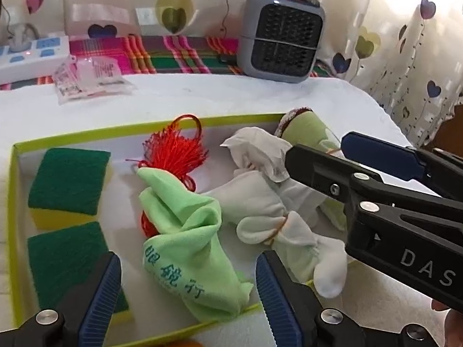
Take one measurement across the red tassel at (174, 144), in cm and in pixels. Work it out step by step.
True size ≈ 4.7 cm
Edges: (152, 134), (206, 159)
Apparent size = sqrt((206 - 152)^2 + (159 - 134)^2) = 60 px
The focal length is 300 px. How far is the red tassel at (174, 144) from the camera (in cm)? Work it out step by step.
Distance from the camera = focal length * true size / apparent size = 300 * 4.7 / 60 = 23.5 cm
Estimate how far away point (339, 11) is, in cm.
45.3
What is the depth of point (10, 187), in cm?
16.9
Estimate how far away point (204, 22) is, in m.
0.46
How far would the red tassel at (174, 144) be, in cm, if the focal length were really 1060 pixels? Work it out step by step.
Distance from the camera = focal length * true size / apparent size = 1060 * 4.7 / 60 = 83.0 cm
